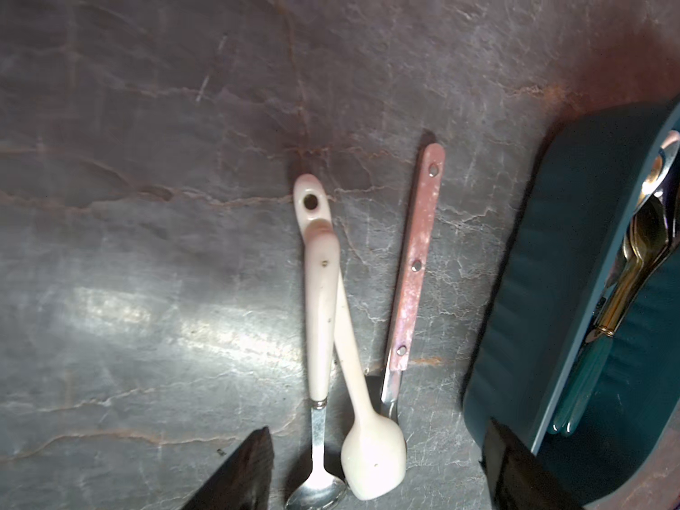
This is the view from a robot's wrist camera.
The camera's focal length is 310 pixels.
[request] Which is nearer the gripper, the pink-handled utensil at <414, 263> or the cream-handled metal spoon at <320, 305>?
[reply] cream-handled metal spoon
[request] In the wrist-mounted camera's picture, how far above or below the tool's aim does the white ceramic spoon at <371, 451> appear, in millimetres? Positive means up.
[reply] -69
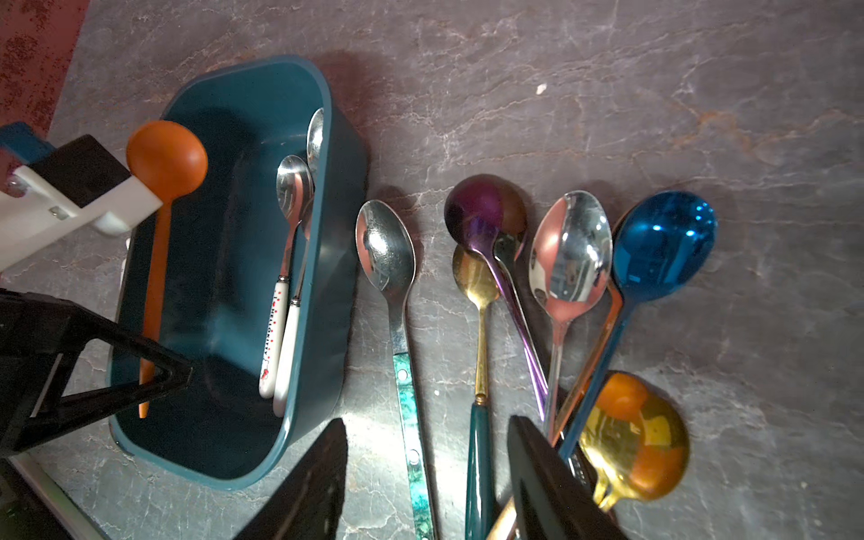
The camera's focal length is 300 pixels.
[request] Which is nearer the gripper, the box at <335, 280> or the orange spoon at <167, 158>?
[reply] box
